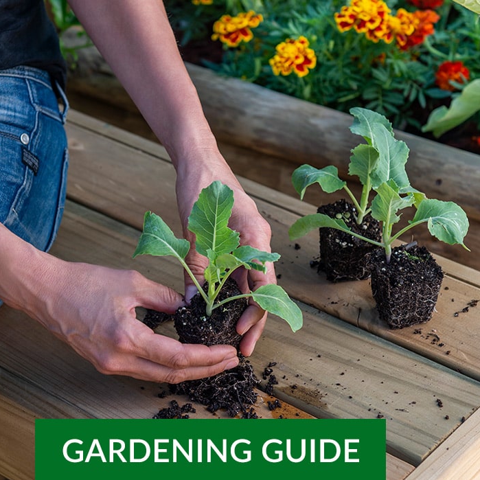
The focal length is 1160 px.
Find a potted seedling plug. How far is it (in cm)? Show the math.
Location: (218, 290)
Edge pixels: (201, 191), (238, 406)
Size in pixels = sqrt((238 - 201)^2 + (406 - 191)^2) = 218 px
Actual size ≈ 19.4 cm
Depth = focal length * actual size / size in pixels = 1160 * 19.4 / 218 = 103.2 cm
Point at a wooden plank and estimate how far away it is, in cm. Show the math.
Location: (307, 349)
Edge pixels: (64, 226), (455, 425)
Size in pixels = sqrt((455 - 64)^2 + (425 - 226)^2) = 439 px
Actual size ≈ 42.1 cm
Depth = focal length * actual size / size in pixels = 1160 * 42.1 / 439 = 111.2 cm
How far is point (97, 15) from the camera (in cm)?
125.3
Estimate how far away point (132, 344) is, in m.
1.012
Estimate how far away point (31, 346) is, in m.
1.154
